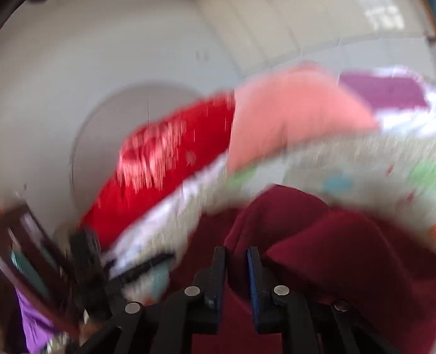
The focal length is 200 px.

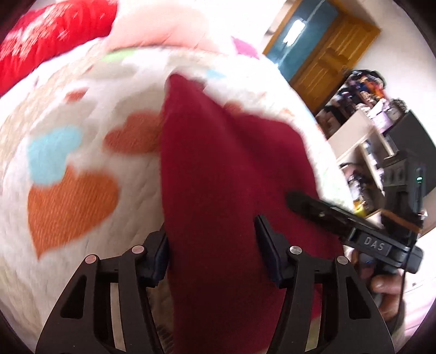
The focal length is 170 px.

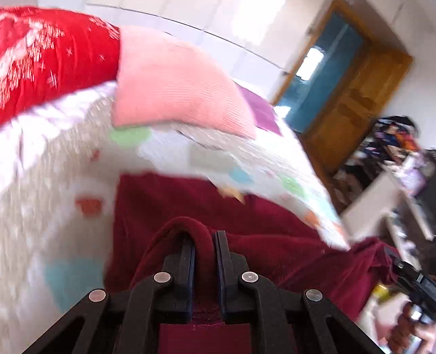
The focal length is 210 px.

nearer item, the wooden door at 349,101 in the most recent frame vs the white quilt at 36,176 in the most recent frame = the white quilt
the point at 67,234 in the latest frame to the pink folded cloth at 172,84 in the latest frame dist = 0.364 metres
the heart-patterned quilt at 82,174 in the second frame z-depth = 0.140 metres
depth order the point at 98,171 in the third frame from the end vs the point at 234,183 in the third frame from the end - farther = the point at 98,171 in the third frame from the end
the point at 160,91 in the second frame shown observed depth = 0.258 metres
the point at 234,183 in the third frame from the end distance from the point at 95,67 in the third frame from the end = 1.693 metres
